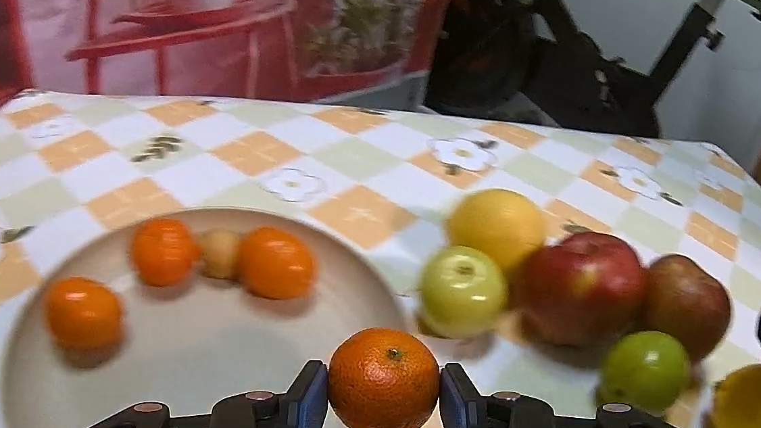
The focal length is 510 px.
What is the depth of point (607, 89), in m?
1.111
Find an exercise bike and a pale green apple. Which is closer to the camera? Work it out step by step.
Exercise bike: pixel (490, 57), depth ≈ 130.8 cm
Pale green apple: pixel (463, 287), depth ≈ 24.7 cm
Compare the depths: 24.7 < 130.8
Closer to the camera: pale green apple
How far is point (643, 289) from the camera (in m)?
0.250
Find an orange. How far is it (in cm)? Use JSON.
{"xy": [384, 375], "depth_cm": 14.3}
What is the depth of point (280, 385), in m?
0.226
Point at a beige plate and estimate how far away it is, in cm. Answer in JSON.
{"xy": [201, 341], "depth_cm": 23.8}
